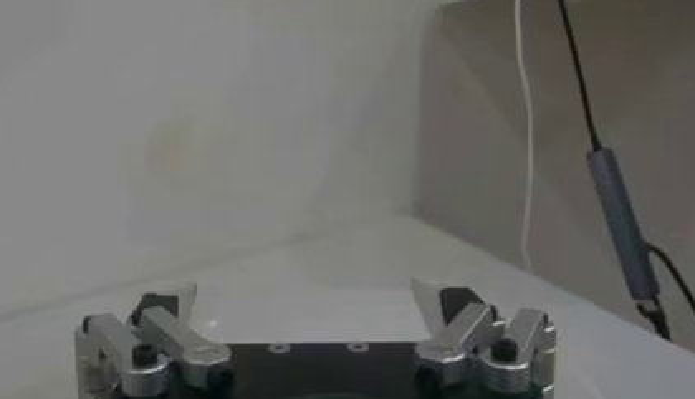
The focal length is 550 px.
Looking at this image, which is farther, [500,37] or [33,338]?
[500,37]

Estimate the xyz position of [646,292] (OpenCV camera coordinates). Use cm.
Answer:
(22.8, 7.0, 45.7)

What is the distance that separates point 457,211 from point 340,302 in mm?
271

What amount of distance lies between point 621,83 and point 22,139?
71.8cm

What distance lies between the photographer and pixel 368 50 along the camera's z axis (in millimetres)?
612

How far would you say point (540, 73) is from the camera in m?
0.692

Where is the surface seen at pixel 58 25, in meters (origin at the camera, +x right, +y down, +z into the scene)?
(-0.276, -0.165, 0.486)

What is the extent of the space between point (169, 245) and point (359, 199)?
8.85 inches

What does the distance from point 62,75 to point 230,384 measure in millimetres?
460

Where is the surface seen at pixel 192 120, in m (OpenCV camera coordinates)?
(-0.162, -0.083, 0.557)

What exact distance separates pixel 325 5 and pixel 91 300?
1.301ft

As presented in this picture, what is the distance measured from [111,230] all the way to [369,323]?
0.292 m

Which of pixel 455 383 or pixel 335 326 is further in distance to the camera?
pixel 335 326

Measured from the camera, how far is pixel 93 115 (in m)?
0.518

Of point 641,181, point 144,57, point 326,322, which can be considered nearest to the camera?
point 326,322

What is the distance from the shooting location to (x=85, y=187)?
1.746 ft

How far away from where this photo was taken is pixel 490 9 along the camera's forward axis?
65.1 cm

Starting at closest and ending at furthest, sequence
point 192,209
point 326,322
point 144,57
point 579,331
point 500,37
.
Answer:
point 579,331 < point 326,322 < point 144,57 < point 192,209 < point 500,37

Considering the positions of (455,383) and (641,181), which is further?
(641,181)

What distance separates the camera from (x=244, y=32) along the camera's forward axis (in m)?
0.554

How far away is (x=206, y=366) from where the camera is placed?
143 mm

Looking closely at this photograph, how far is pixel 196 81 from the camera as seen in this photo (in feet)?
1.800

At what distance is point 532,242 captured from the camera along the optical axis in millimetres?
752
